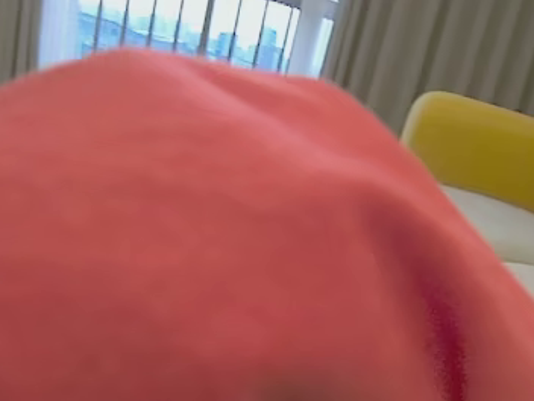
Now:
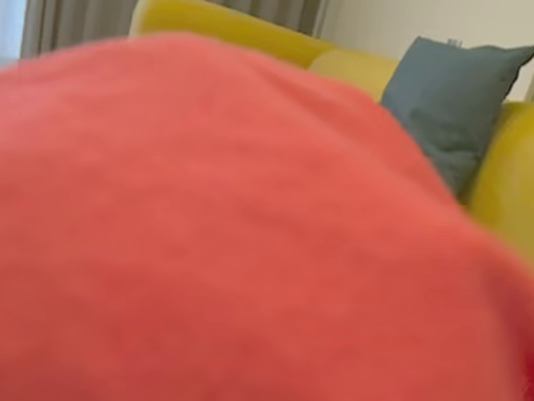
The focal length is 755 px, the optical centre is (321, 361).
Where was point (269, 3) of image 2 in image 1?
out of view
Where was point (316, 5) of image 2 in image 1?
out of view
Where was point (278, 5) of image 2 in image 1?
out of view
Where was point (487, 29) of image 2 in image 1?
out of view
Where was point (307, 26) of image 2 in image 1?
out of view
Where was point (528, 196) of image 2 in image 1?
out of view
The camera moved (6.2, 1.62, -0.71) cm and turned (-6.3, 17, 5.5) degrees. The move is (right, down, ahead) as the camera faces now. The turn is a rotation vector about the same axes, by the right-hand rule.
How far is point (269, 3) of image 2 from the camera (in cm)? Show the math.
In image 1: out of view, so can't triangulate
Depth: about 359.4 cm
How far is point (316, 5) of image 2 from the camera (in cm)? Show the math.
In image 1: out of view, so can't triangulate
Depth: about 368.9 cm
